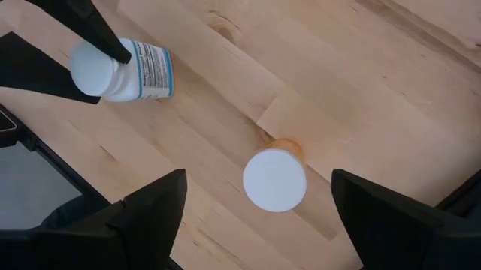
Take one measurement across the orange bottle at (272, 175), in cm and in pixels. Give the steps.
Actual span ~ 4.4 cm
Edges: (242, 178), (306, 173)
Span in pixels = sqrt((306 - 242)**2 + (178 - 173)**2) = 64 px
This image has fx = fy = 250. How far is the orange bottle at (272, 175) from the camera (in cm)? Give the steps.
Depth = focal length * actual span / span in pixels = 250 * 4.4 / 64 = 17.2 cm
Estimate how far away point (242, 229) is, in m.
0.258
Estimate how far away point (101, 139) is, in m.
0.289
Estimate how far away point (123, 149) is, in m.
0.282
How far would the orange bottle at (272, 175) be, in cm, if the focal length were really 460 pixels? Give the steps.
Depth = focal length * actual span / span in pixels = 460 * 4.4 / 64 = 31.6 cm
